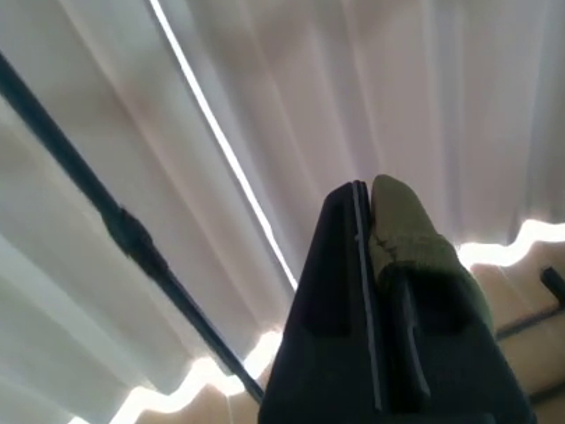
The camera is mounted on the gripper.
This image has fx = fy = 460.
Query: Between the surface at x=420, y=244 and the surface at x=508, y=260, which is nearer the lens?
Result: the surface at x=420, y=244
Query: Verify: the surface at x=500, y=296 has smaller depth from the camera than the surface at x=329, y=64. (Y/N)
Result: N
Query: Which one is more distant from the lens: the surface at x=540, y=166 or the surface at x=314, y=156?
Result: the surface at x=540, y=166
Query: Looking at this photo, what's the depth of the surface at x=447, y=219?
Result: 1026 mm
Query: Tell me how far it is between the surface at x=540, y=166 and the surface at x=500, y=296.
Result: 358 mm
